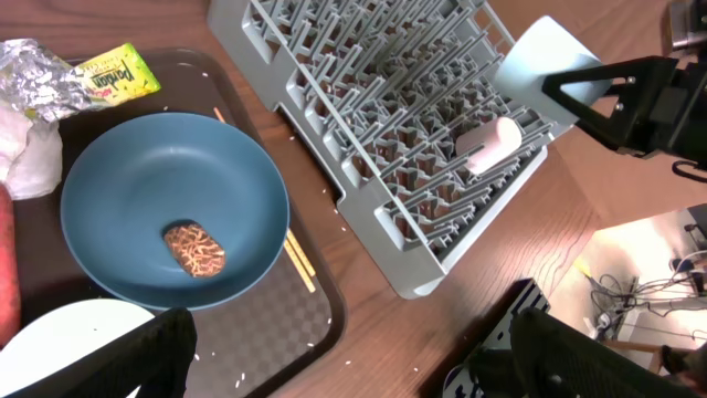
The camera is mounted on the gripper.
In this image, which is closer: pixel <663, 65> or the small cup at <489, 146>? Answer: Pixel <663, 65>.
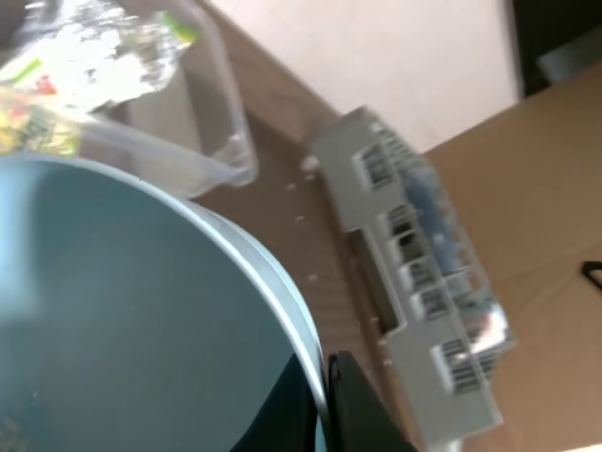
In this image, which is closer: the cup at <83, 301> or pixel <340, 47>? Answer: The cup at <83, 301>.
